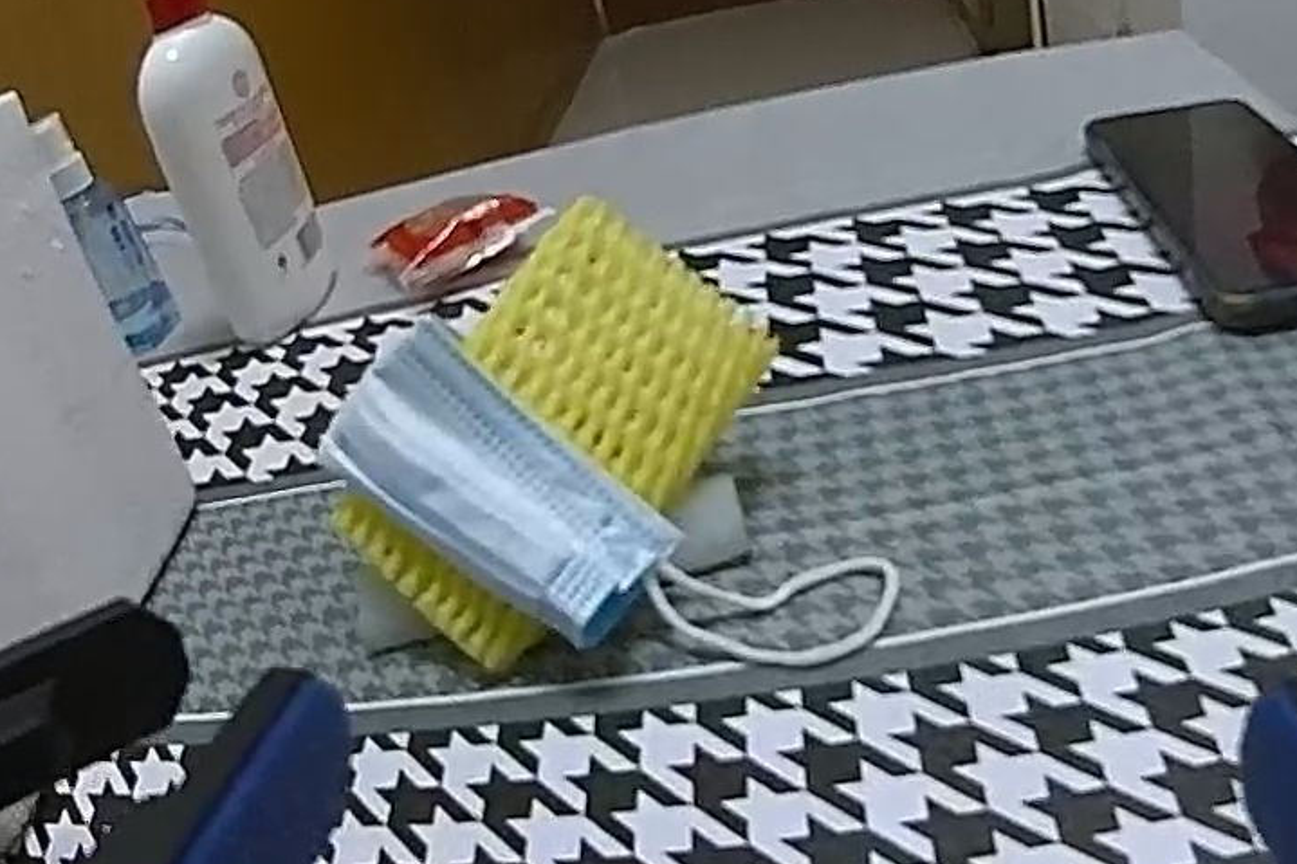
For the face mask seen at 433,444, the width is 0.039m.
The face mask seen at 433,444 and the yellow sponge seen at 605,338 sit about 0.052m from each other.
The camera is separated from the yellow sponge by 0.280m.
